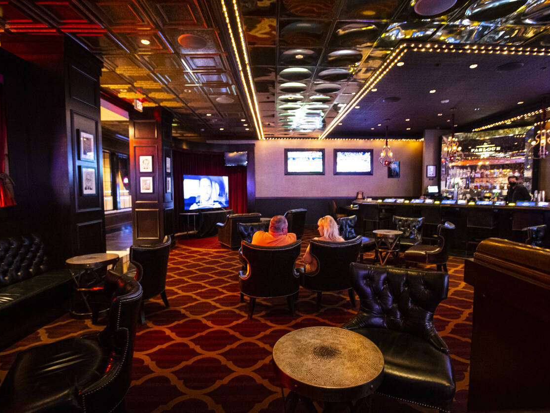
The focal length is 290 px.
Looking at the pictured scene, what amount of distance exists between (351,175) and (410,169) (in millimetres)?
2368

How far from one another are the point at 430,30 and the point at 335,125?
5428mm

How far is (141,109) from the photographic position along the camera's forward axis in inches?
262

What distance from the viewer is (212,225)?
920 centimetres

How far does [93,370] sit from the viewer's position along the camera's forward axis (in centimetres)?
168

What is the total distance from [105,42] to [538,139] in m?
8.77

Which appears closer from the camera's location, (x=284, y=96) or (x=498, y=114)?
(x=284, y=96)

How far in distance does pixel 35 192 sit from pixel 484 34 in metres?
6.51

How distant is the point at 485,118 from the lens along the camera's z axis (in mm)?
8716

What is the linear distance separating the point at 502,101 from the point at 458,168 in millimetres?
3460

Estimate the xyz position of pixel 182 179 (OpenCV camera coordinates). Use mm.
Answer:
(-3220, -949, 10048)

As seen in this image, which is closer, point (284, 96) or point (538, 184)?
point (284, 96)

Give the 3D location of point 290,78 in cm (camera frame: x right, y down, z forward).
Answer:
(29, -239, 539)

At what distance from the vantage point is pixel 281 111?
25.2 ft

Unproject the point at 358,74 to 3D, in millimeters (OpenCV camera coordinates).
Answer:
(1514, -2391, 5257)

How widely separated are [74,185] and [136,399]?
3.17 m

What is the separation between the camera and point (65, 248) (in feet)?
13.2

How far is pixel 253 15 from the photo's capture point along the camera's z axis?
11.4 ft

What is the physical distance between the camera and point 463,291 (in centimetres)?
428

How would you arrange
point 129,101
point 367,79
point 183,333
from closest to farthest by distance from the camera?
1. point 183,333
2. point 367,79
3. point 129,101

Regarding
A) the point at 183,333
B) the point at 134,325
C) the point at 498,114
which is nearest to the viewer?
the point at 134,325

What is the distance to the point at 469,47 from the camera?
13.9 feet

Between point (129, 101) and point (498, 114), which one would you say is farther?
point (498, 114)
